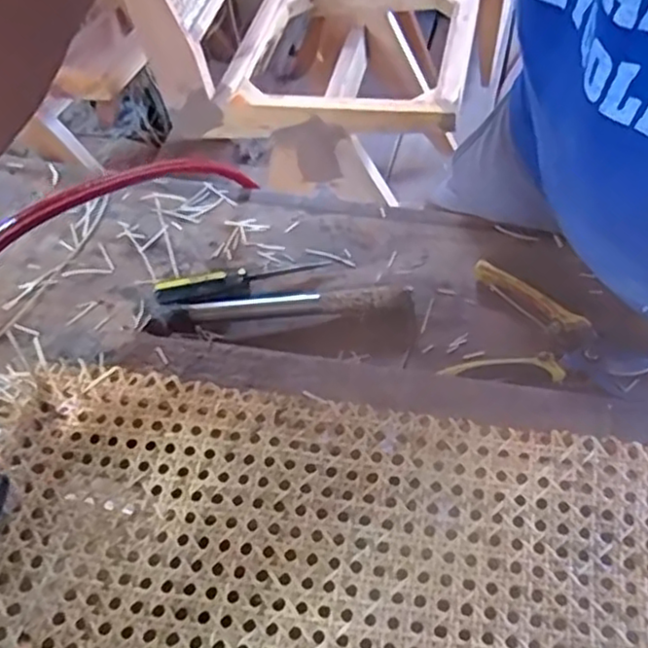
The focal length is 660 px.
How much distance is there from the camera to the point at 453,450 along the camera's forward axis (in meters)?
0.412

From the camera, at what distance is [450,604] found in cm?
35.9

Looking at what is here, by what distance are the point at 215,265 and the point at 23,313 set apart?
18.4cm

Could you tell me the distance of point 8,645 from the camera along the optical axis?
0.368 metres

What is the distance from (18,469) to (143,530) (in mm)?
93

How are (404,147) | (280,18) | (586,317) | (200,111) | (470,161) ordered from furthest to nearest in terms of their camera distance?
(404,147)
(280,18)
(200,111)
(470,161)
(586,317)

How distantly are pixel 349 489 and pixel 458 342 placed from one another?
0.798 ft

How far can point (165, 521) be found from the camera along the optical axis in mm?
410

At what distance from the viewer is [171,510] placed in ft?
1.358

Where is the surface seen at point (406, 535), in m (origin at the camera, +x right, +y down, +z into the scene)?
(0.049, 0.127, 0.384)

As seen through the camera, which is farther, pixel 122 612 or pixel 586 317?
pixel 586 317

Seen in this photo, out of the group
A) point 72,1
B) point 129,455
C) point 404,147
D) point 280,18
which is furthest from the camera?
point 404,147

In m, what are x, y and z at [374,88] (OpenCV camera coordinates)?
(0.132, -0.590, 1.729)

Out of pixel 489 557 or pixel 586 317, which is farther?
pixel 586 317

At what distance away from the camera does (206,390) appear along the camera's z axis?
457mm

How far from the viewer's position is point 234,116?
1.381 meters

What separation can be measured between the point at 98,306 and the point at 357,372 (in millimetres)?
290

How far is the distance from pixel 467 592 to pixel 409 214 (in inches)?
17.32

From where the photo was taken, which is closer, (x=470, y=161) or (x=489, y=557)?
(x=489, y=557)

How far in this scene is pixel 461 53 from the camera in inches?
54.12

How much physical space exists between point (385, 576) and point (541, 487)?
0.111 metres

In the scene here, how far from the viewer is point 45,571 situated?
39.4cm

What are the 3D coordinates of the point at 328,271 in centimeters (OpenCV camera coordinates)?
(0.6, -5.0, 66.7)
